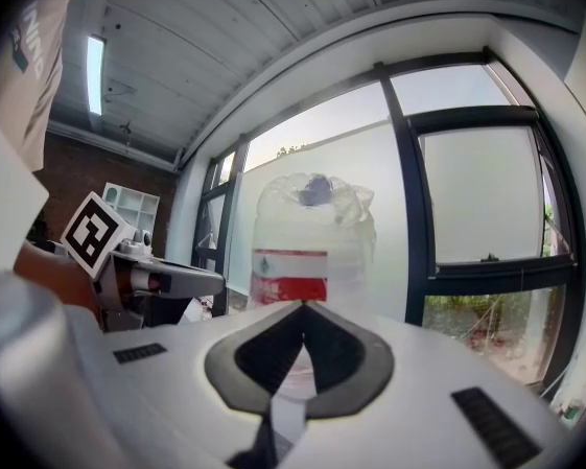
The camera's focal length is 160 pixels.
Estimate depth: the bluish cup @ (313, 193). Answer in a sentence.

The picture puts the bluish cup @ (313, 193) at a depth of 0.26 m.

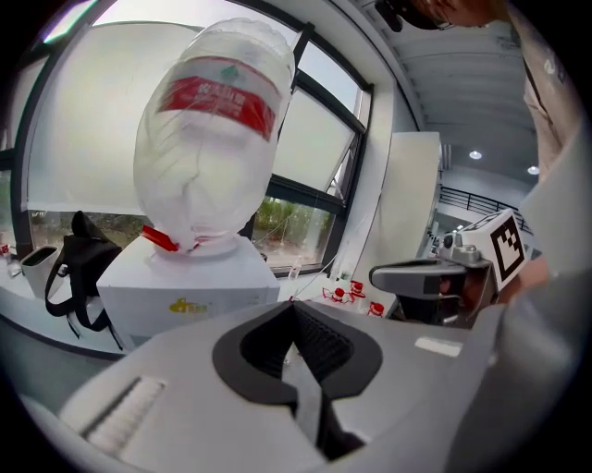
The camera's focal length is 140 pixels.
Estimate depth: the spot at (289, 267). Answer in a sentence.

The picture puts the spot at (289, 267) at a depth of 1.20 m.

